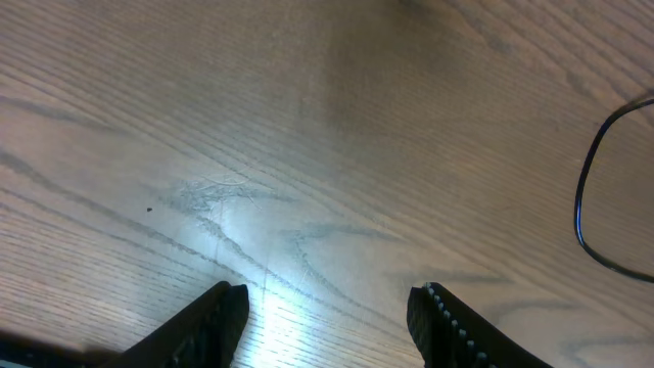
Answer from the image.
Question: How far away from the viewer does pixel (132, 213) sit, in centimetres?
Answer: 27.3 cm

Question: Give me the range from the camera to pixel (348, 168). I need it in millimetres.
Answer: 283 mm

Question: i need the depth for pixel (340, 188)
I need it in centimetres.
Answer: 28.6 cm

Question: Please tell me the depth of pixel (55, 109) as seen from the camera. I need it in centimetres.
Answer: 25.5 cm

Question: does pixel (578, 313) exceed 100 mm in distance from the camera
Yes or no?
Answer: Yes

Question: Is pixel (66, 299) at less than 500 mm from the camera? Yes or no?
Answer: Yes

